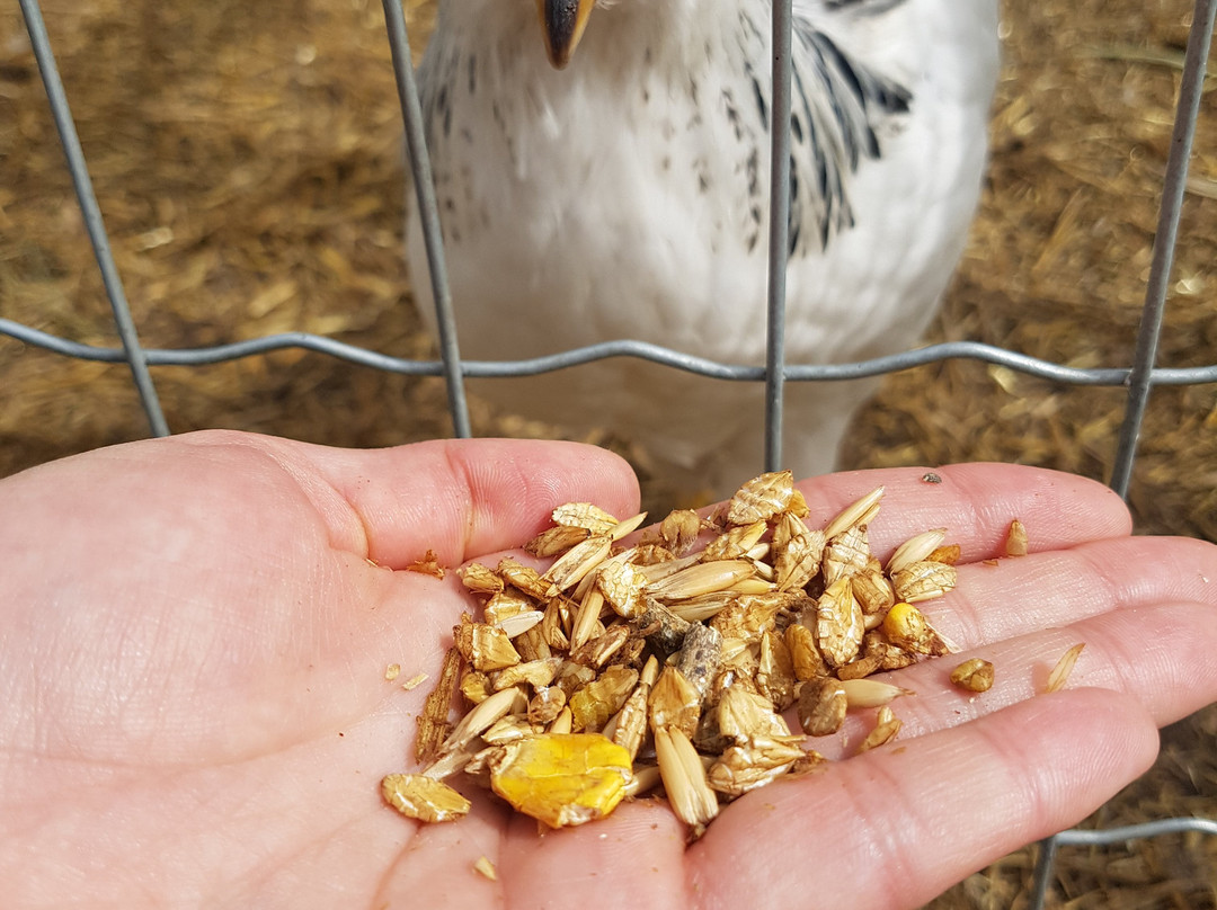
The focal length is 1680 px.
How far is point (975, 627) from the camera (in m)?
0.256
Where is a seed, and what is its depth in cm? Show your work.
Position in the image: (562, 776)
Edge pixels: (490, 776), (632, 776)
Apparent span = 632 − 490 = 142 px
Actual span ≈ 1.9 cm
Distance = focal length × actual span ÷ apparent span = 1680 × 1.9 ÷ 142 = 22.5 cm
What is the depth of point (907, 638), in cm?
24.9
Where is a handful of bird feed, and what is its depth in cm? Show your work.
Position in the image: (673, 656)
Edge pixels: (385, 777), (951, 569)
Apparent span = √((951 − 385)² + (777 − 569)²) = 603 px
Actual span ≈ 9.1 cm
Distance = focal length × actual span ÷ apparent span = 1680 × 9.1 ÷ 603 = 25.4 cm
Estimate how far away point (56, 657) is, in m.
0.225
